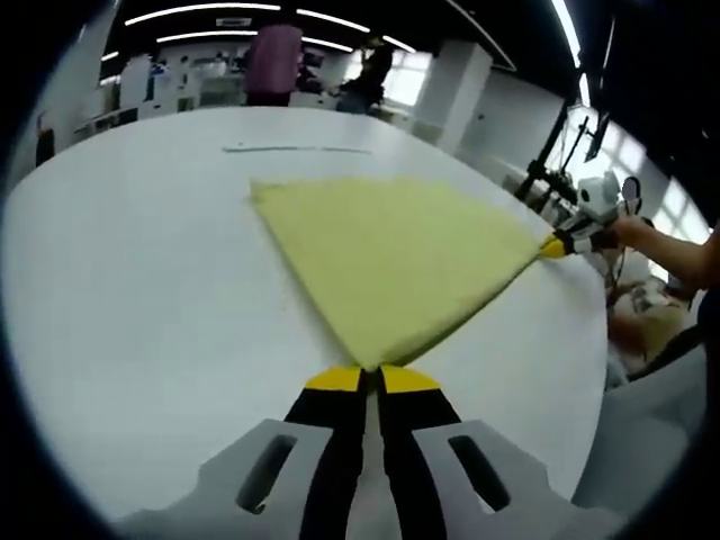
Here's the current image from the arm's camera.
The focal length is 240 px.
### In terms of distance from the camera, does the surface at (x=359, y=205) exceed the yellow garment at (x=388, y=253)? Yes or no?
yes

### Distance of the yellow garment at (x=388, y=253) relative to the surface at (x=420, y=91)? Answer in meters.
roughly 5.064 meters

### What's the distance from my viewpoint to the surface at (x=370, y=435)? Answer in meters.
0.095 meters or so.

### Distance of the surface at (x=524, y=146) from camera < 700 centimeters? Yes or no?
yes

